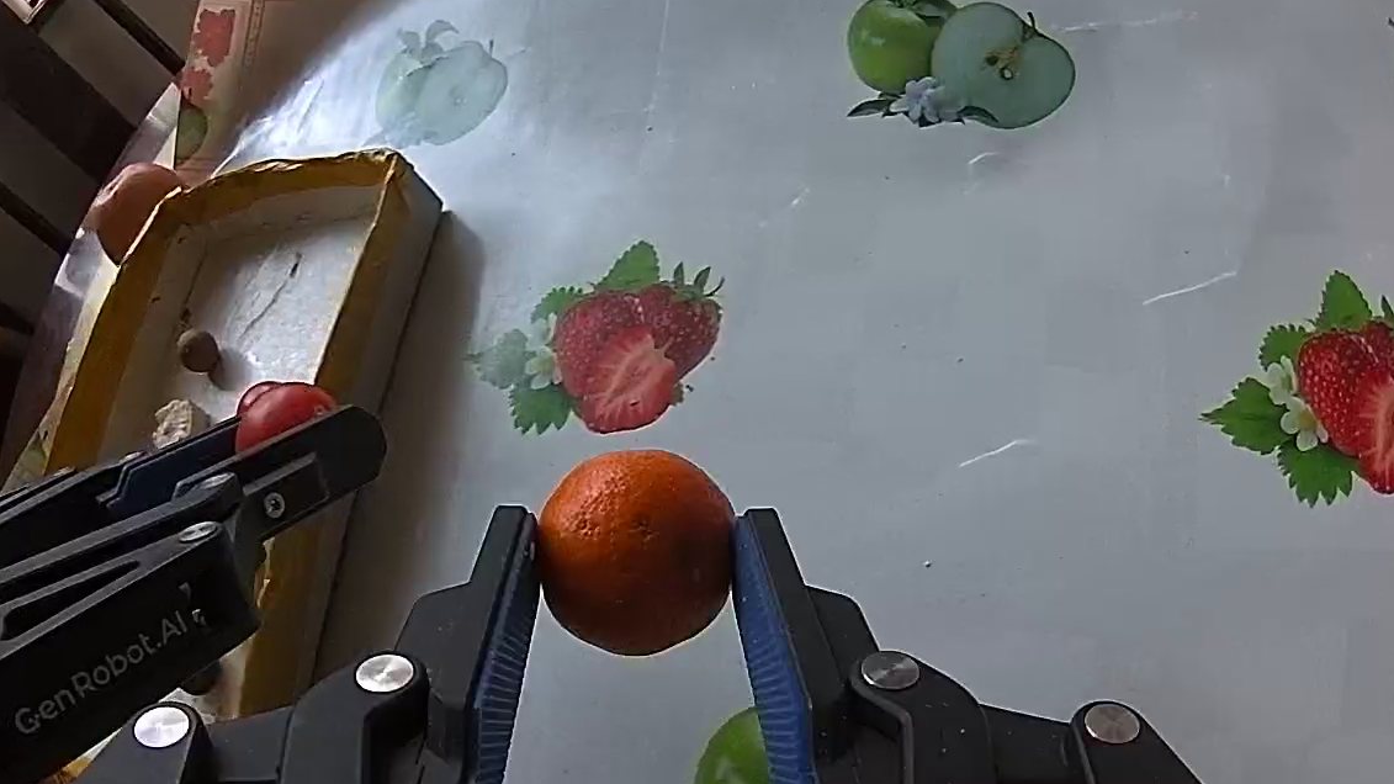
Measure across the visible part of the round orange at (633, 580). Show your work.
Actual size ≈ 3.4 cm
Endpoints: (632, 655), (637, 450)
Size in the image = sqrt((637 - 632)^2 + (655 - 450)^2) = 205 px
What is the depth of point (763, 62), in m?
0.29
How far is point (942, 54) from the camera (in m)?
0.26
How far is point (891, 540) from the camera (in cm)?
19.6
